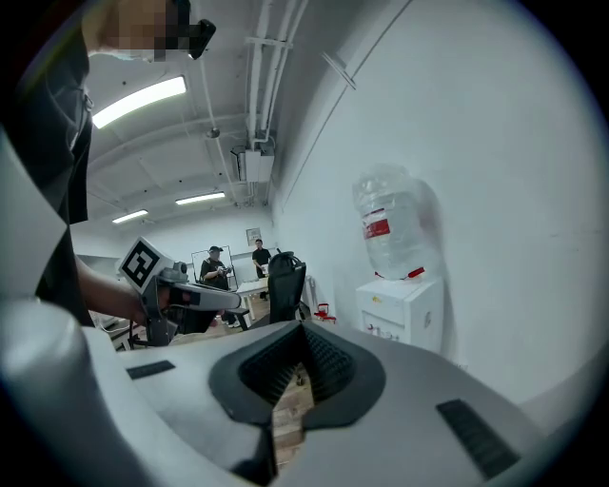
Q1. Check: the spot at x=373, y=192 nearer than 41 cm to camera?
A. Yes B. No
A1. B

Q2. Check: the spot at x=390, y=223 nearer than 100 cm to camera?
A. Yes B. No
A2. A

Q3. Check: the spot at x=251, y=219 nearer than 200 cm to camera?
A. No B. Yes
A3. A

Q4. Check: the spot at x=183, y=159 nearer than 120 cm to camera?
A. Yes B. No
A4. B

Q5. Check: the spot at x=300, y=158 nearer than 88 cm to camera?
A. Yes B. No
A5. B

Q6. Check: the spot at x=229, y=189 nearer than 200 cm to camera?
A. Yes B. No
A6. B

